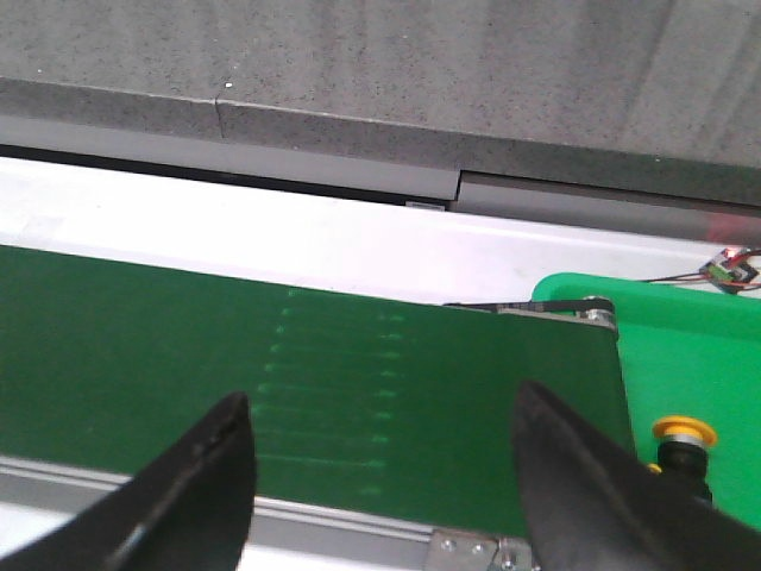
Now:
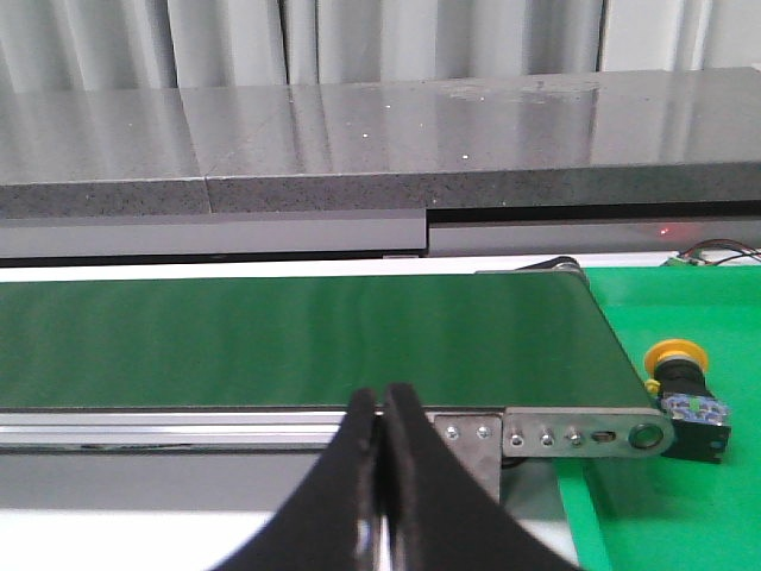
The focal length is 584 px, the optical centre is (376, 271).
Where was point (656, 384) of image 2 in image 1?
[658, 471]
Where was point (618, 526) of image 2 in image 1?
out of view
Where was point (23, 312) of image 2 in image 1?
[19, 301]
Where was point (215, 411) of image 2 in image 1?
hidden
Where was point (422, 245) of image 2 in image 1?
[451, 197]
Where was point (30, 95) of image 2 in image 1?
out of view
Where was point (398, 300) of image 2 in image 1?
[415, 346]
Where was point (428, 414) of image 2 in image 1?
[427, 534]
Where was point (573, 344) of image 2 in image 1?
hidden
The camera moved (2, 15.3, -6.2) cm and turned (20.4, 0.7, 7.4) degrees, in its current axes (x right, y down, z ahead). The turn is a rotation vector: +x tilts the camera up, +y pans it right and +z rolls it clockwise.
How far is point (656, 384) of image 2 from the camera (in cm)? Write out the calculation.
In image 1: (658, 471)
Lens distortion: small
Without the rotation = (658, 471) rotated by (-20.4, -0.7, -7.4) degrees = (749, 695)
Parallax in y = 695 - 384 = 311 px
Pixels from centre = 695 - 271 = 424 px
Depth = (focal length * move down - pixels from centre * move ahead) / parallax = (584 * 15.3 - 424 * (-6.2)) / 311 = (8935.2 - (-2628.8)) / 311 = 11564 / 311 = 37.2 cm
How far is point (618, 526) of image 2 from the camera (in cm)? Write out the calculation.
In image 1: out of view, so can't triangulate
Depth: about 30.9 cm
